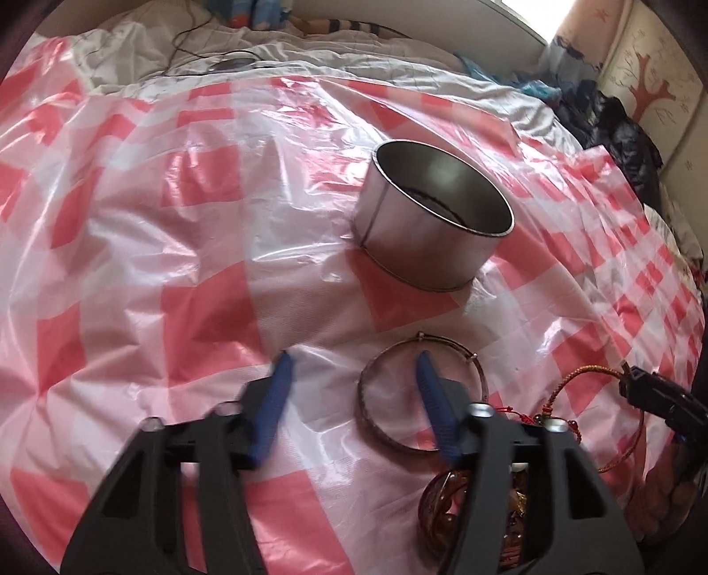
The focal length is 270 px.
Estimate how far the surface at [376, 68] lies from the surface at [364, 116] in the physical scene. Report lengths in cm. 37.3 centimetres
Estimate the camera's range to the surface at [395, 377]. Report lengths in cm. 12.3 centimetres
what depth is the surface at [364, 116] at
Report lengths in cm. 27.4 centimetres
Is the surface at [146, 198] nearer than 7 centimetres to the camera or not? nope
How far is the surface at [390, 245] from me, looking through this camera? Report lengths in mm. 147 millimetres
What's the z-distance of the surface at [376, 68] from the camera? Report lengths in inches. 18.9 inches
